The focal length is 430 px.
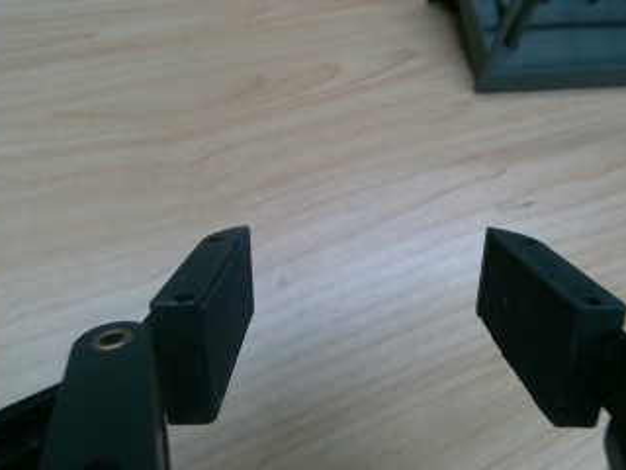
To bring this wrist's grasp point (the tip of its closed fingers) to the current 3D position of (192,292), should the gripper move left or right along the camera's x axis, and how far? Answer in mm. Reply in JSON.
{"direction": "left", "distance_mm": 34}

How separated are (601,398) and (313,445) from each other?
9.2 centimetres

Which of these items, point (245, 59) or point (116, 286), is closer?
point (116, 286)

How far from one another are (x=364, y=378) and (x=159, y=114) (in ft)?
0.499

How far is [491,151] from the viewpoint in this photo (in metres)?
0.210

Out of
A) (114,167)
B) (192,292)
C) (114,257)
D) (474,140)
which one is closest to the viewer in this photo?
(192,292)

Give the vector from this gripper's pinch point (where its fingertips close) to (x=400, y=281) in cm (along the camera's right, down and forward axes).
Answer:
(2.2, 1.1, 5.8)

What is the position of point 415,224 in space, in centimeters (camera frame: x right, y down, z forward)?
(4.5, -0.5, 18.5)

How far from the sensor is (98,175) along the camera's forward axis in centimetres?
18.4

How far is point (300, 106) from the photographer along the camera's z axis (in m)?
0.215

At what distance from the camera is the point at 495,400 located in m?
0.145

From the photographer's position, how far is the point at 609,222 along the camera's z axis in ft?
0.625

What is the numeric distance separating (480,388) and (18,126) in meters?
0.222

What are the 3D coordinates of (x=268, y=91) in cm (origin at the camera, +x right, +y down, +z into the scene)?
(-2.2, -7.4, 21.9)

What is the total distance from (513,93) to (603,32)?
0.209 ft

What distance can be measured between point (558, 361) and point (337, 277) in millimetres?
103

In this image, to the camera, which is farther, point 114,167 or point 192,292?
point 114,167

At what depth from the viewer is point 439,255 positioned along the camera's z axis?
0.178 metres

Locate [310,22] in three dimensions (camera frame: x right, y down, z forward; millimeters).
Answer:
(-2, -127, 254)

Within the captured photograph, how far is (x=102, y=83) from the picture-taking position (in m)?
0.213

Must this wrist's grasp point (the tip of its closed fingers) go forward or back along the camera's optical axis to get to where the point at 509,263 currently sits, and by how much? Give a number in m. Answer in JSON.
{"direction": "back", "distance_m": 0.024}

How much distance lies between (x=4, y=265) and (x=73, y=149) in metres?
0.057

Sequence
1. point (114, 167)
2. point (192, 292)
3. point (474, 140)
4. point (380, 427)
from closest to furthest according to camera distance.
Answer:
point (192, 292)
point (380, 427)
point (114, 167)
point (474, 140)

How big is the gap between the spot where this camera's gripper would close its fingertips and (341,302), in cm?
5.5

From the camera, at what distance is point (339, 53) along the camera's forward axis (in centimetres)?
24.1

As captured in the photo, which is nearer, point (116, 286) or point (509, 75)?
point (116, 286)

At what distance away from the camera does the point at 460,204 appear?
0.192m
